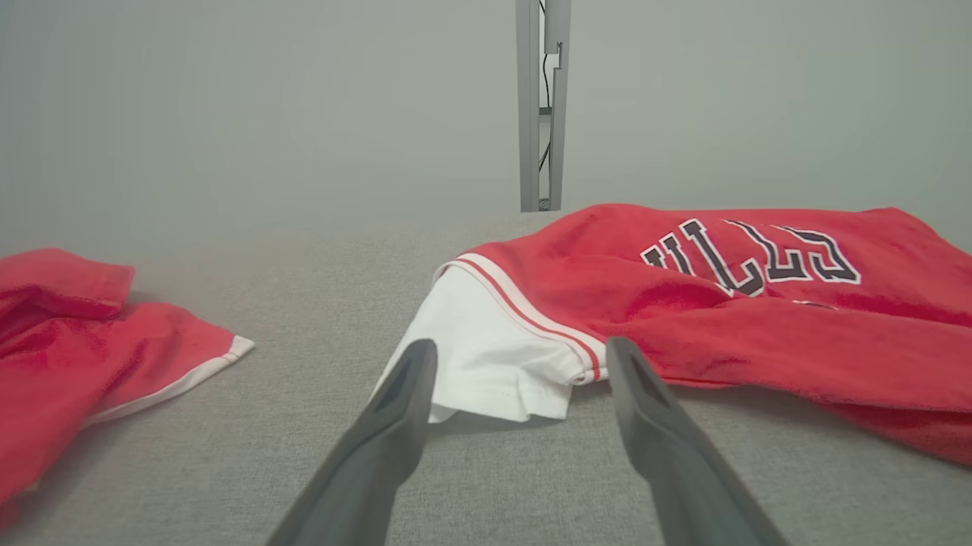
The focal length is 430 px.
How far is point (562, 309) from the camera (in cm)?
23.5
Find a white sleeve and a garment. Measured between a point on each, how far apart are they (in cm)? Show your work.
White sleeve: pixel (508, 371), depth ≈ 20.4 cm
Garment: pixel (85, 356), depth ≈ 22.7 cm
Offset across the image ≈ 24.2 cm
Depth offset = 22.7 − 20.4 = 2.3 cm
Straight-line distance = √(offset across the image² + depth offset²) = √(24.2² + 2.3²) = 24.3 cm
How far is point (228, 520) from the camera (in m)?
0.170
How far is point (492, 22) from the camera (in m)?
0.569
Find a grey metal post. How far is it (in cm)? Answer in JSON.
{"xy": [527, 21], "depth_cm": 57.5}
